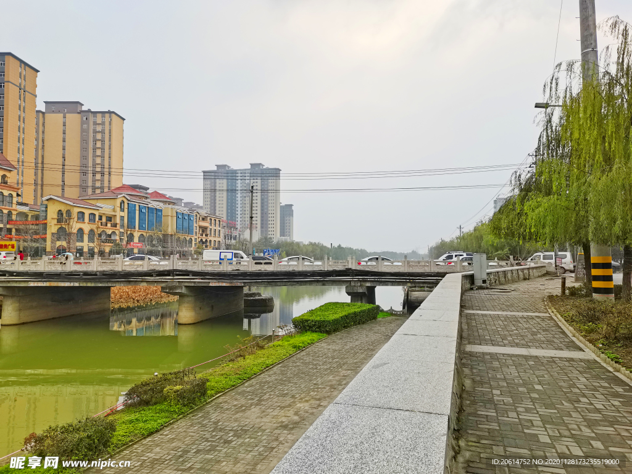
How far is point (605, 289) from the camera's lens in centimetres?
1101

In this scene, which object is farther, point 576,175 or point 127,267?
point 127,267

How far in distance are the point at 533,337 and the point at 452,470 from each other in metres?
5.94

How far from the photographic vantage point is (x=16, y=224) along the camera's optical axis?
51562 mm

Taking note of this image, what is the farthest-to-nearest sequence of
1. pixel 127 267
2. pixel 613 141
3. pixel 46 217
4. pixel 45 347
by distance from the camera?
pixel 46 217, pixel 127 267, pixel 45 347, pixel 613 141

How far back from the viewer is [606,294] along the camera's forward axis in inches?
432

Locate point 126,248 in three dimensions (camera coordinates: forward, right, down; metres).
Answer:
(56.81, -26.24, 1.58)

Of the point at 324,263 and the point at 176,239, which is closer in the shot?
the point at 324,263

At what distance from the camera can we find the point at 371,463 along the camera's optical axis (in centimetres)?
209

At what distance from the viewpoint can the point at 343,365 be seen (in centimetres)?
1101

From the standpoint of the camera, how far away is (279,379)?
9945 millimetres

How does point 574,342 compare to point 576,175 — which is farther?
point 576,175

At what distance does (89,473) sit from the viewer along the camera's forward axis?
19.4 feet

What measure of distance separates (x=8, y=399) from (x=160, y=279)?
42.1ft

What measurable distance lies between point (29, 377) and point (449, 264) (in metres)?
22.3

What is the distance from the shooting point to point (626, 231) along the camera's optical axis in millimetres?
9211

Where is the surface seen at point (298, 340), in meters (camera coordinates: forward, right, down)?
(14.51, -0.62, 3.68)

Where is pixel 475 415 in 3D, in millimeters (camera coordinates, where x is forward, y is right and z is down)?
(4094, 1594, 1786)

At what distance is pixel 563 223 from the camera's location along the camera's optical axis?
1050 centimetres

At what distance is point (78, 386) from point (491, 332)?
46.1ft

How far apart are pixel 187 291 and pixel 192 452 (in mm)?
20945

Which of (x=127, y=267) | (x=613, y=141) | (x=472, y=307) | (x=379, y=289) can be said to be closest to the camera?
(x=613, y=141)

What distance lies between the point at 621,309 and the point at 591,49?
22.0 ft
